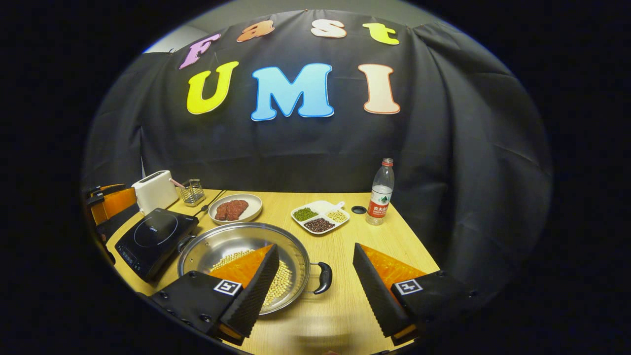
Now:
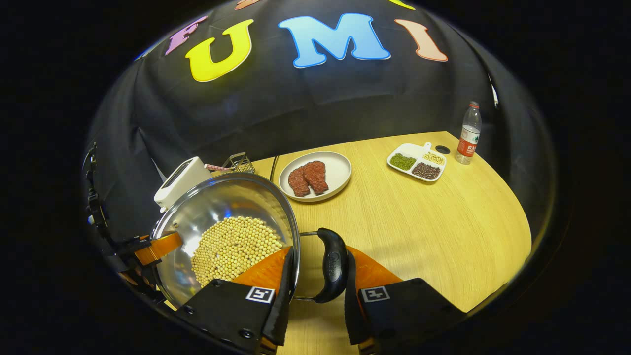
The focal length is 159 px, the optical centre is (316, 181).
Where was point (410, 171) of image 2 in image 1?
[303, 223]
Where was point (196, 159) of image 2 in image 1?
[167, 172]
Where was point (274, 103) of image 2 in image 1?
[231, 147]
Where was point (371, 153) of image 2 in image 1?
[289, 203]
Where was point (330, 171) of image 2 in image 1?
[248, 210]
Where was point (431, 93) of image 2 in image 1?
[369, 153]
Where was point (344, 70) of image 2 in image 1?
[289, 126]
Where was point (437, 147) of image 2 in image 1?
[354, 206]
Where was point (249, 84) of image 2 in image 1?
[220, 126]
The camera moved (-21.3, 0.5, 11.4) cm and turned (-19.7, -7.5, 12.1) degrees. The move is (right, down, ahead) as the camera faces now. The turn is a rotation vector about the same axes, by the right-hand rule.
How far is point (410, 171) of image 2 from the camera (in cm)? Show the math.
Match in image 1: (303, 223)
Lens distortion: too large to triangulate
Depth ≈ 36.3 cm
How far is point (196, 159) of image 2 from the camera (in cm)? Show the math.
Match in image 1: (167, 172)
Lens distortion: too large to triangulate
Depth ≈ 41.6 cm
